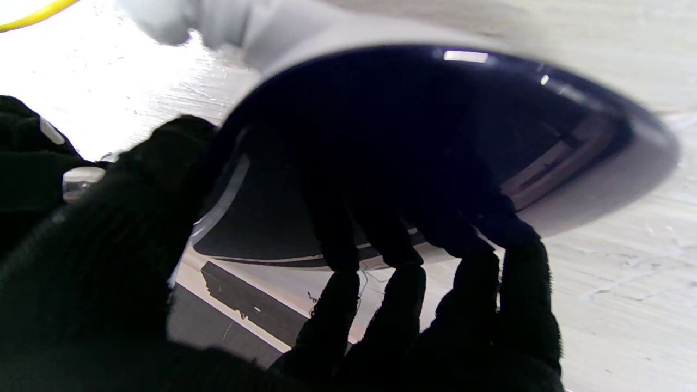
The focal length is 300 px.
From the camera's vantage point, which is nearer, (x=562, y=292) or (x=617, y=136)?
(x=617, y=136)

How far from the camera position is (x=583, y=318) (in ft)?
0.558

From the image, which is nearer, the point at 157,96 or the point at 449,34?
the point at 449,34

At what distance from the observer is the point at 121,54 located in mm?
177

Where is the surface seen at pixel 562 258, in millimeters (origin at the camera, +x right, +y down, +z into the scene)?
(104, 29, 143)

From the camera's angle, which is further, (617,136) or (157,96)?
(157,96)

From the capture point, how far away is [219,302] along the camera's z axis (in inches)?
21.22

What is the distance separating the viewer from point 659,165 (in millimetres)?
92

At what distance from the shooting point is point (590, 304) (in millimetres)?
158

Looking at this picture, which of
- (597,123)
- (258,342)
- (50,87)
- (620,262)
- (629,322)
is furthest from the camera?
(258,342)

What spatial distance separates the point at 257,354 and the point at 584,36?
52.9 cm

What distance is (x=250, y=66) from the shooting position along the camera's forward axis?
0.139 m

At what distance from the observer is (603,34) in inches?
3.02

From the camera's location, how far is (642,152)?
88 mm

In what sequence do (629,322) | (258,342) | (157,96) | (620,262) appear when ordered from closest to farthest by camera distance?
1. (620,262)
2. (629,322)
3. (157,96)
4. (258,342)

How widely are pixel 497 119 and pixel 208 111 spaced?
0.164m

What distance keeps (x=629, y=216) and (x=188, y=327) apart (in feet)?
2.002

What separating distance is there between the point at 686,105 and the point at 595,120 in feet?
0.083

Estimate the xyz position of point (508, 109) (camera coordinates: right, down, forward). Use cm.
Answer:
(4.3, -2.4, 8.0)

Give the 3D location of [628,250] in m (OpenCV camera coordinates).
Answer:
(0.117, 0.022, 0.122)

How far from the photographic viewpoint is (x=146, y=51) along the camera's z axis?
0.164 metres

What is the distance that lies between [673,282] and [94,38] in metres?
0.326

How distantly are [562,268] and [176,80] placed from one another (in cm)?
23.3
